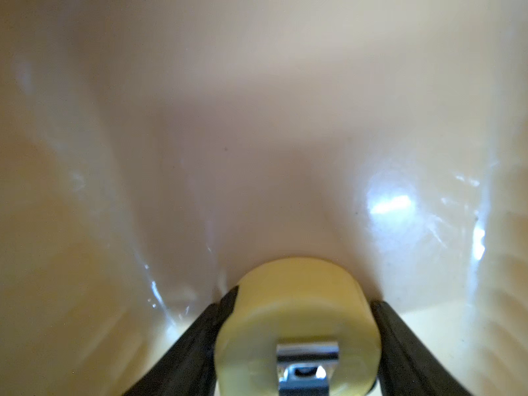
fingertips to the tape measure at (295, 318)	3 cm.
